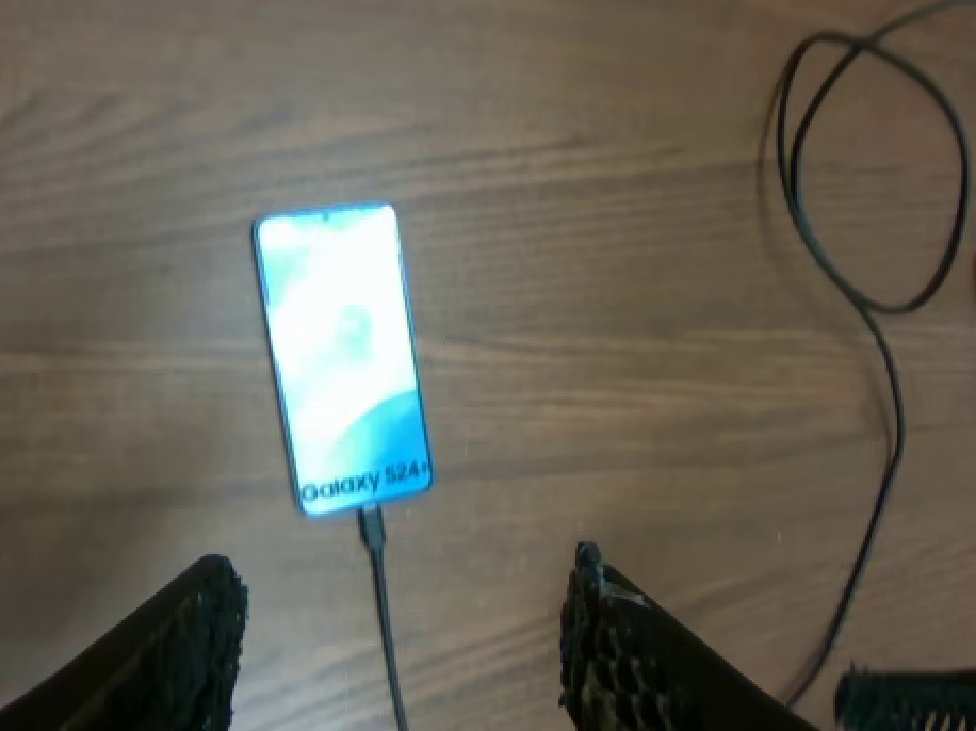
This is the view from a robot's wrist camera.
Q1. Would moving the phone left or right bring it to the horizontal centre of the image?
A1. right

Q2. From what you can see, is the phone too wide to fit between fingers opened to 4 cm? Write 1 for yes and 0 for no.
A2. 1

